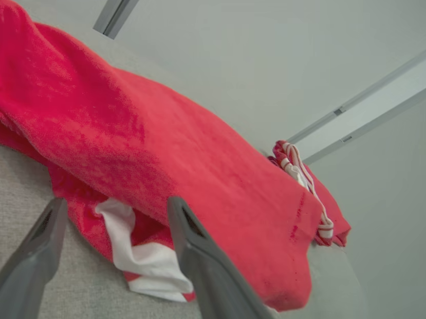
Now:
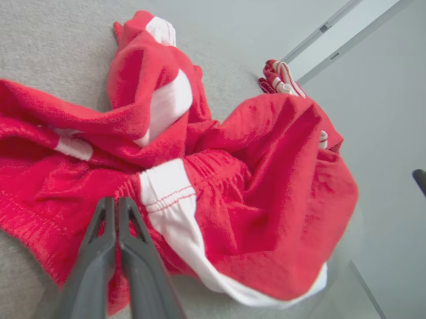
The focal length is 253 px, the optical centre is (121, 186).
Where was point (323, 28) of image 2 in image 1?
[337, 112]
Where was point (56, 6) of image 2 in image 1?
hidden
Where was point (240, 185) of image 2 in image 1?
hidden
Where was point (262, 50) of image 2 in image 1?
[276, 125]
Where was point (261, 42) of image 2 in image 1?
[275, 117]
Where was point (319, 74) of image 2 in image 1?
[331, 154]
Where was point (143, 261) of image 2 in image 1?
on the gripper
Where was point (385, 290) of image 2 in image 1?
out of view
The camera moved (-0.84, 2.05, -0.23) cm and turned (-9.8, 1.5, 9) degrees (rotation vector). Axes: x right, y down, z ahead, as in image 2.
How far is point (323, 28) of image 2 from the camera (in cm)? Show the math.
Match in image 1: (337, 112)
Lens distortion: too large to triangulate
Depth by eye ≈ 101.4 cm
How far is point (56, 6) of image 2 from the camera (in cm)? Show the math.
Match in image 1: hidden, so can't triangulate
Depth by eye ≈ 21.6 cm
